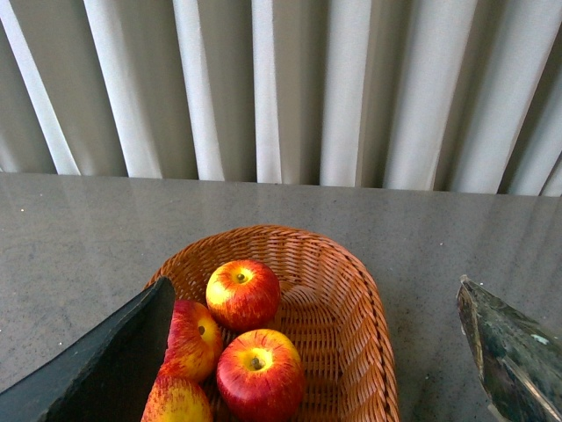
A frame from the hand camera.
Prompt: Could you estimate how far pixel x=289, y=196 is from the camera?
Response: 66.1 cm

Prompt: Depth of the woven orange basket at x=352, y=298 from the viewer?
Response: 36.0 cm

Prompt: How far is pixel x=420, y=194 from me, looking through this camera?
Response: 66.5 cm

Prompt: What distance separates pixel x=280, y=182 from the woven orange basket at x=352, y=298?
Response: 37.8 cm

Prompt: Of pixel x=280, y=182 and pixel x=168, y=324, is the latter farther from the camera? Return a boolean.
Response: false

